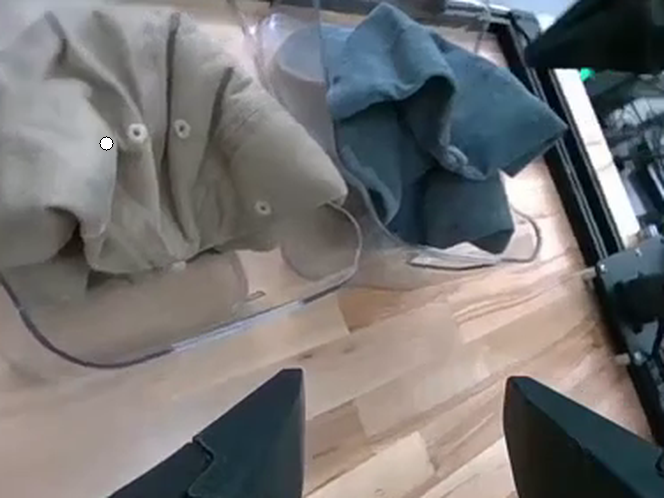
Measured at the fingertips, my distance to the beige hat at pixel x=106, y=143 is 19.0cm.
